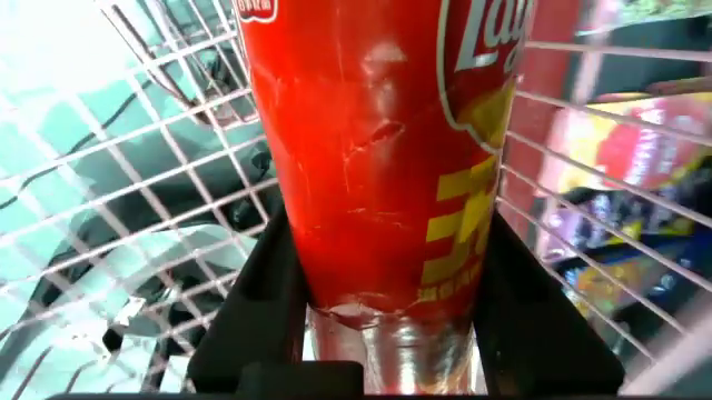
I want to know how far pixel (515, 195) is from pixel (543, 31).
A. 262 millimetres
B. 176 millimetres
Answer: B.
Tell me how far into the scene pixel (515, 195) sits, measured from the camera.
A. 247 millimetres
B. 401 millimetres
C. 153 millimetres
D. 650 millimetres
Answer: B.
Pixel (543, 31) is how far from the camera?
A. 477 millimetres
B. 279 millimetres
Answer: B.
